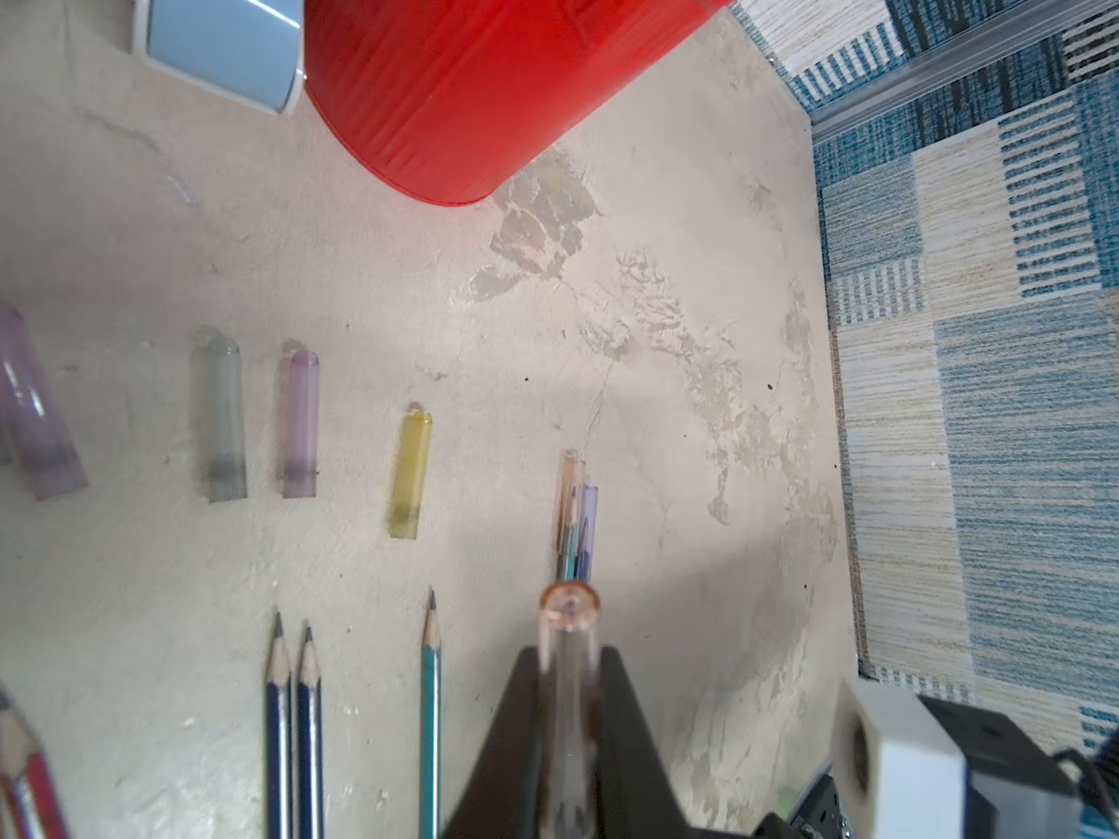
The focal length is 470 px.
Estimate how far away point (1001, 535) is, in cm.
52.7
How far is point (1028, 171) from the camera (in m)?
0.523
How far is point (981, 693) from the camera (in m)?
0.534
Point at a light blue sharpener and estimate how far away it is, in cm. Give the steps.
Location: (231, 45)
Opposite edges: (140, 56), (302, 56)
Size in pixels = 302 - 140 = 162 px
Real size ≈ 4.4 cm
Depth = focal length * real size / size in pixels = 470 * 4.4 / 162 = 12.8 cm
